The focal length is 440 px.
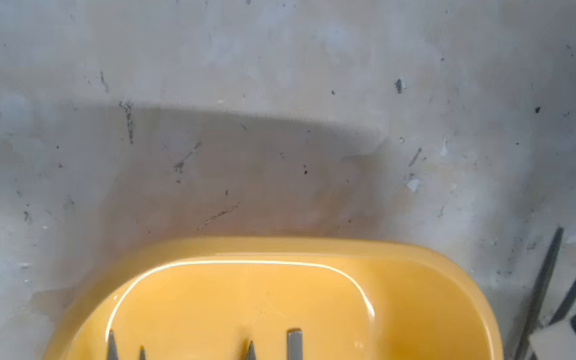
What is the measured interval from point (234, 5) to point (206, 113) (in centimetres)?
4.7

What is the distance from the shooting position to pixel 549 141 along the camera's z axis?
0.26 metres

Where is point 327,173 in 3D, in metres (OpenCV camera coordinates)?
(0.018, -0.002, 0.218)

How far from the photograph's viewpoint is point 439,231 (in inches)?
9.43

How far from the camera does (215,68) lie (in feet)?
0.66

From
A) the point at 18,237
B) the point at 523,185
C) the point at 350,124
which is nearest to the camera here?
the point at 18,237

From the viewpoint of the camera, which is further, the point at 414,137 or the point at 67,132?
the point at 414,137

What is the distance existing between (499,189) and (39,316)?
9.33 inches

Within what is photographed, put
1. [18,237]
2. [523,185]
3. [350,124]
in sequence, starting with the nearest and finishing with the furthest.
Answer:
[18,237] → [350,124] → [523,185]

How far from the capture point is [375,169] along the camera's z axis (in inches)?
8.91

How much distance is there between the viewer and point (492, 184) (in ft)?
0.82

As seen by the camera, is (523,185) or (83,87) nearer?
(83,87)

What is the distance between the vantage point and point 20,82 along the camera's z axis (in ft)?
0.57

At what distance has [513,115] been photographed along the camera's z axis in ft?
0.83

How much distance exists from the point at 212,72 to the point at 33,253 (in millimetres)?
106

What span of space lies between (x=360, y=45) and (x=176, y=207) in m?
0.12

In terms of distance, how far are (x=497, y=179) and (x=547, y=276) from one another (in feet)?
0.21

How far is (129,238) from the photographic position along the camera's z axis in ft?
0.62

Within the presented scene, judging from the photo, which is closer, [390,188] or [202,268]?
[202,268]

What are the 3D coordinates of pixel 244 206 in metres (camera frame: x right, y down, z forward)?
(-0.022, 0.012, 0.205)

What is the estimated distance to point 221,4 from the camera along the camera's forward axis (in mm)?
201

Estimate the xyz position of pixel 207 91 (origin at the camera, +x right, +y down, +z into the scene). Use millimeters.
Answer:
(-37, -36, 199)

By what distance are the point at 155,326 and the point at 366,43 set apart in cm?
16.0
